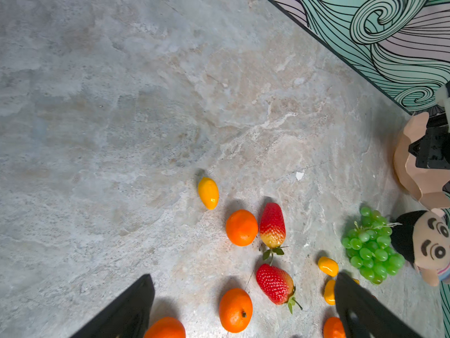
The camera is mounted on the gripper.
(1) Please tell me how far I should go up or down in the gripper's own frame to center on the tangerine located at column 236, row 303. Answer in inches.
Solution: down by 5.6
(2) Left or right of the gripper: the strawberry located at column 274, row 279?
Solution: right
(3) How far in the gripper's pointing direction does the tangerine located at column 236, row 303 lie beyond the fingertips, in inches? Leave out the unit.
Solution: 2.8
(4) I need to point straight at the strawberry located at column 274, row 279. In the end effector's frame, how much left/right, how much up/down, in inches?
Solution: right by 1.6 / down by 5.8
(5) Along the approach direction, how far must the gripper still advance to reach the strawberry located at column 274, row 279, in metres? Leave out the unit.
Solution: 0.104
